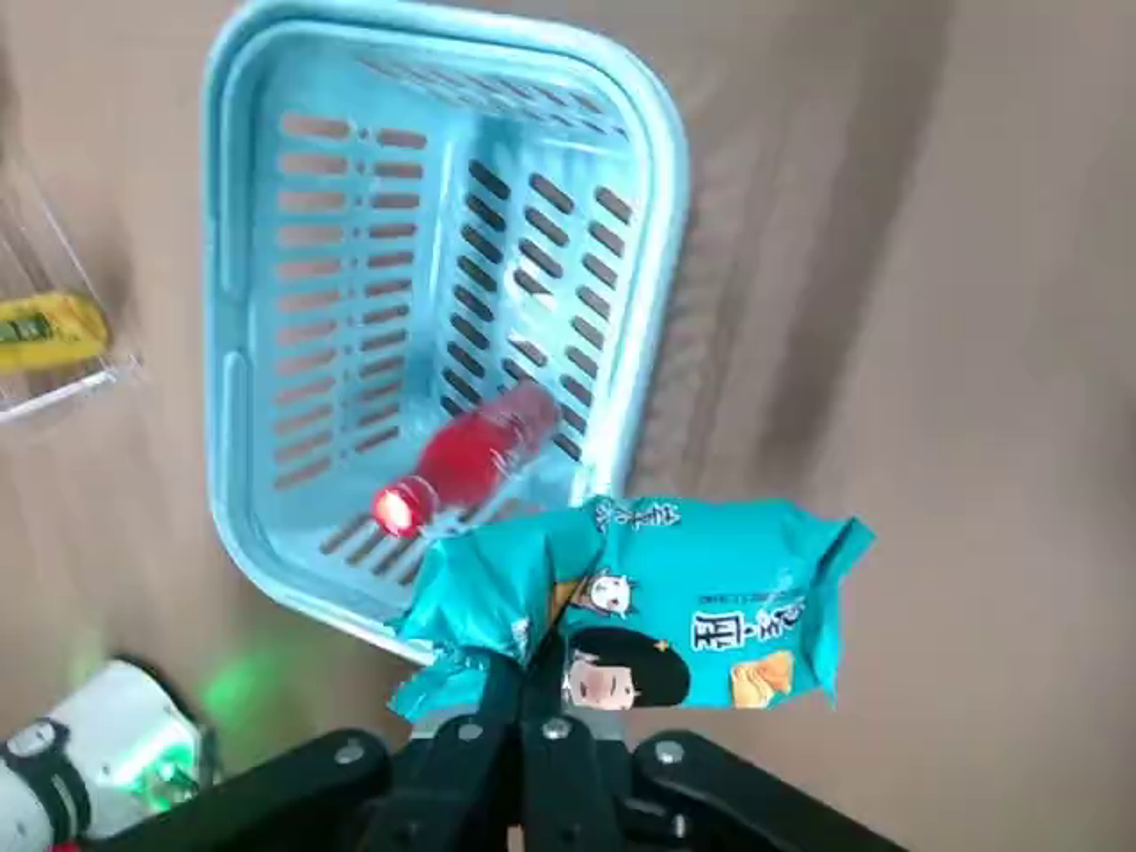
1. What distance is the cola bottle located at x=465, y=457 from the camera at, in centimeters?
39.7 centimeters.
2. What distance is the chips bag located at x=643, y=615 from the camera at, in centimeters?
15.0 centimeters.
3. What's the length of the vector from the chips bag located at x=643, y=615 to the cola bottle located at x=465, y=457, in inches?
10.2 inches.
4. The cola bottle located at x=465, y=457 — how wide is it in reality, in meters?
0.051 meters.
